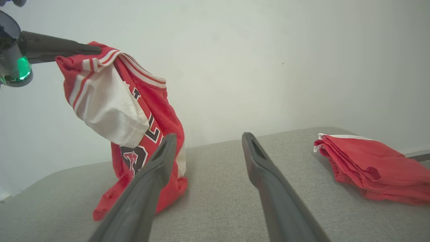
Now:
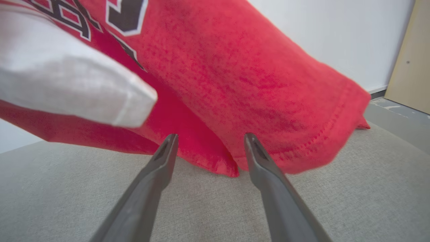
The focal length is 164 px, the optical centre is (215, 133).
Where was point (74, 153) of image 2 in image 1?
hidden
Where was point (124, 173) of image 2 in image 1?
[192, 218]
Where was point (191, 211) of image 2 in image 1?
out of view
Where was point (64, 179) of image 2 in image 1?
hidden
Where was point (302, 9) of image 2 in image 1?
[371, 56]
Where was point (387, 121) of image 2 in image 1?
out of view
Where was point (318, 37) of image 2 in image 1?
[389, 83]
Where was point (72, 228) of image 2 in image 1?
out of view
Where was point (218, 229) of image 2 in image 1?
out of view
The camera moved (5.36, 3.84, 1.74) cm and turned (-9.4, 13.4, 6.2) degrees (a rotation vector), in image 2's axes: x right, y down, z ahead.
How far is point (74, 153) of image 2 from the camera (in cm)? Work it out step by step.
In image 1: hidden, so can't triangulate
Estimated depth: about 31.9 cm
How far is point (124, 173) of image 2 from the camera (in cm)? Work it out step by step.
In image 1: (192, 218)
Lens distortion: small
With the camera's turn undone = (192, 218) rotated by (9.4, -13.4, -6.2) degrees = (162, 194)
Disparity in x = 162 - 124 = 38 px
Pixels from centre = 162 - 215 = -53 px
Depth = (focal length * move right - pixels from centre * move ahead) / disparity = (164 * 5.36 - (-53) * 1.74) / 38 = (879.04 - (-92.22)) / 38 = 971.26 / 38 = 25.6 cm
